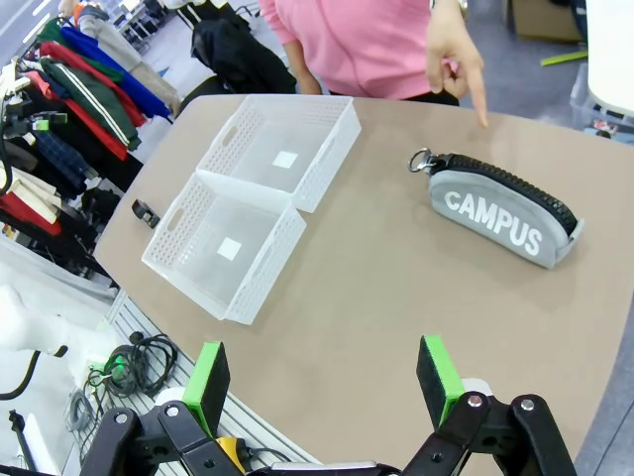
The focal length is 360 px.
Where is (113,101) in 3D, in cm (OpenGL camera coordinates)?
(-107.4, 75.1, -157.9)

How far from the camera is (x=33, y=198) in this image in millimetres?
1488

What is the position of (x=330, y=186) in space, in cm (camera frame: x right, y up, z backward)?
(2.2, 10.0, -62.0)

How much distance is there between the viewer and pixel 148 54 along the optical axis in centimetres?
506.5

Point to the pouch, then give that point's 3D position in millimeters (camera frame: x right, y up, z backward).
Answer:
[502, 224], at (234, 25, -415)

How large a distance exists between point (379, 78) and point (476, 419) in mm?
775

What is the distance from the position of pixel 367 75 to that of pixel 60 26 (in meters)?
1.832

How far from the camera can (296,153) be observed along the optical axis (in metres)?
0.700

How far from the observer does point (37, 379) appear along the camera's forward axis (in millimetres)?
1635

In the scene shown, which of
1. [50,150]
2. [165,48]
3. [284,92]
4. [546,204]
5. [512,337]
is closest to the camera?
[546,204]

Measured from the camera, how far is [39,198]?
1.515 meters

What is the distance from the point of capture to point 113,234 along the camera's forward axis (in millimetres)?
923

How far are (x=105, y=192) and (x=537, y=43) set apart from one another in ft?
11.939

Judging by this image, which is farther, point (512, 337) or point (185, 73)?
point (185, 73)

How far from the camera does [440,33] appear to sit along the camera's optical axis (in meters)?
0.430

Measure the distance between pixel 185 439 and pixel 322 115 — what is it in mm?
668

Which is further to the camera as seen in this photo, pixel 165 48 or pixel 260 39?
pixel 165 48

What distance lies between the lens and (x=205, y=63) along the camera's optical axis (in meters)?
2.075
